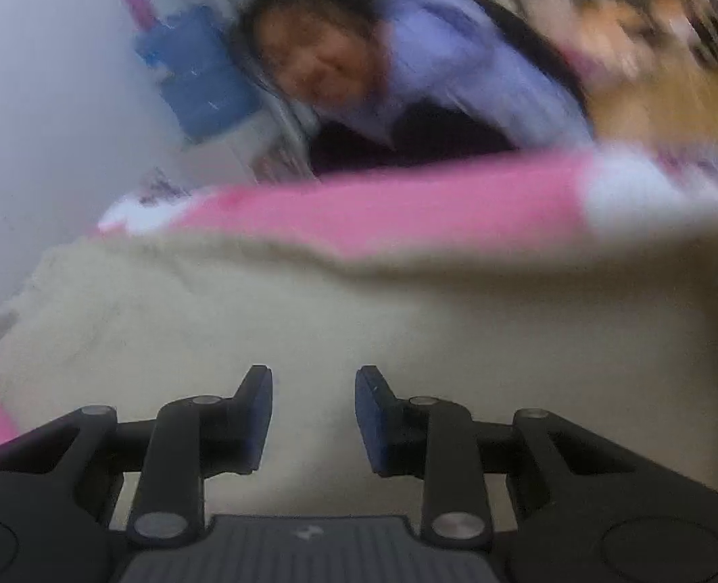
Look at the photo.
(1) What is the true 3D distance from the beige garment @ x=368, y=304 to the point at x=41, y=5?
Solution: About 1433 millimetres
